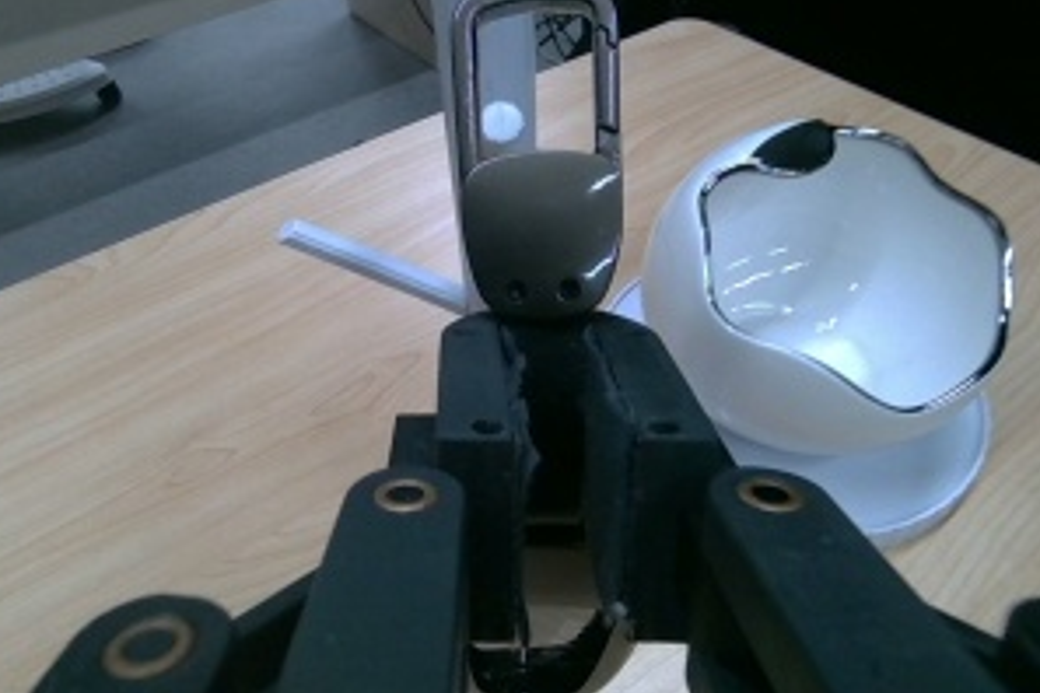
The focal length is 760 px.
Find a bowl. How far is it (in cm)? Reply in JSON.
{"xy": [845, 288], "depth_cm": 33.6}
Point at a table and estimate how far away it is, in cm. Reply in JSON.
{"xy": [75, 439], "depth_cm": 35.1}
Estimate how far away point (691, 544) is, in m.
0.080
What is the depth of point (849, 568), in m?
0.062
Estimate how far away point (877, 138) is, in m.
0.304
